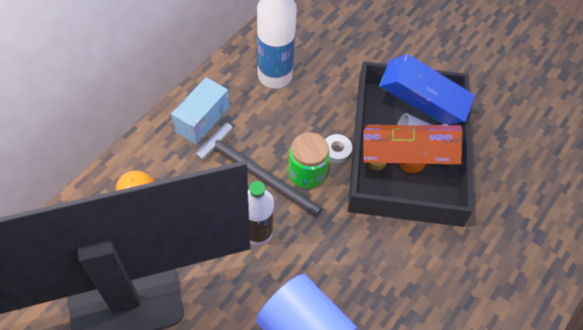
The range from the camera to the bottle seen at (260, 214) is 1.24 meters.
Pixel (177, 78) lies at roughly 2.22 meters from the camera.
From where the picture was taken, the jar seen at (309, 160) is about 1.35 meters away.
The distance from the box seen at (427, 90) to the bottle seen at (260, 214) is 0.48 meters.
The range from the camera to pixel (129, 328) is 1.25 meters.
